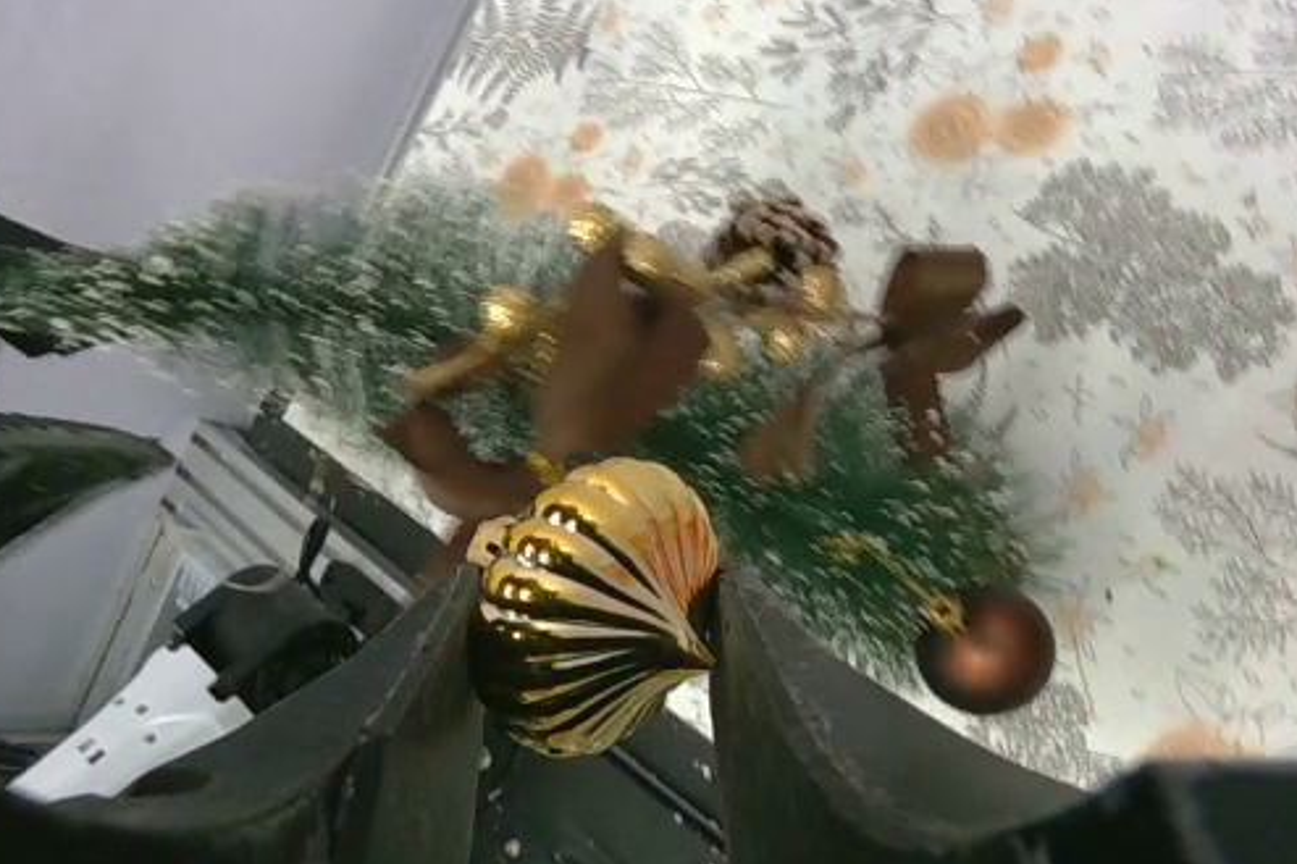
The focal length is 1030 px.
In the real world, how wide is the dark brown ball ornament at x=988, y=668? 0.045m
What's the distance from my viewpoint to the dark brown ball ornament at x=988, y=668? 0.347m
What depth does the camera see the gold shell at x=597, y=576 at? 0.135m
